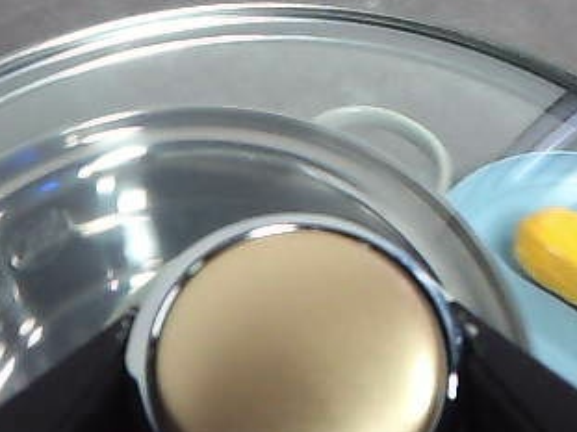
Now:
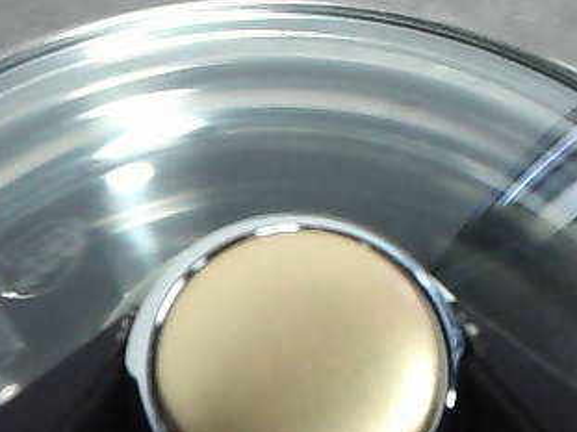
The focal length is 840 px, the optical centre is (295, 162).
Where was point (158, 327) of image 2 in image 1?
moved
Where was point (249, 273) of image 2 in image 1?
moved
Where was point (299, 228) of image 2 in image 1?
moved
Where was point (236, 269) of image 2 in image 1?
moved
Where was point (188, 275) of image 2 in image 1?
moved
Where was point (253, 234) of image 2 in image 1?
moved
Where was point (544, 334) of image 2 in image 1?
hidden
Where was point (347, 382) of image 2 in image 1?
moved
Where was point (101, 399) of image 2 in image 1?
on the gripper
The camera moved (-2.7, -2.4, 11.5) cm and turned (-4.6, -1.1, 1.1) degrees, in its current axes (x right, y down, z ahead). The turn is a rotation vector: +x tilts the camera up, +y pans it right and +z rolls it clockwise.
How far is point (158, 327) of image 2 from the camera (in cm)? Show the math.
Match in image 1: it moved, so can't triangulate
Estimated depth ≈ 10.2 cm
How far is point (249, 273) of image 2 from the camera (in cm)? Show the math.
Match in image 1: it moved, so can't triangulate
Estimated depth ≈ 10.5 cm
